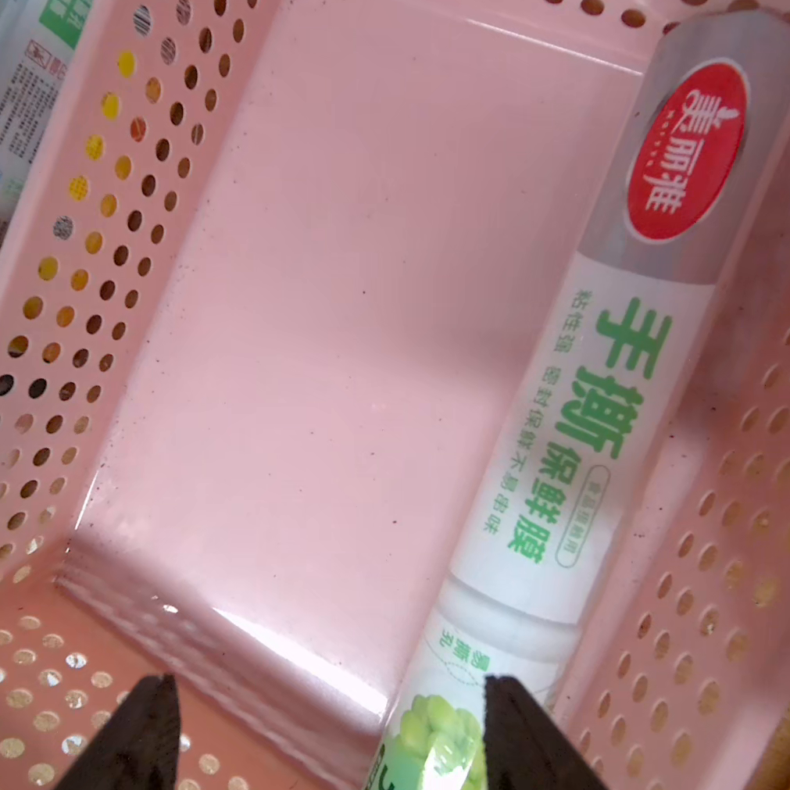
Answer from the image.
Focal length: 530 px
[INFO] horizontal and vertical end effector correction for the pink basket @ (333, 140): Left by 0.2 inches, up by 3.3 inches.
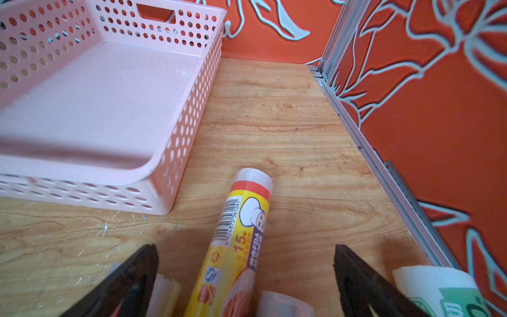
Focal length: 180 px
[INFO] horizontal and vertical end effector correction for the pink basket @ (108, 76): Left by 9.2 inches, up by 2.6 inches.
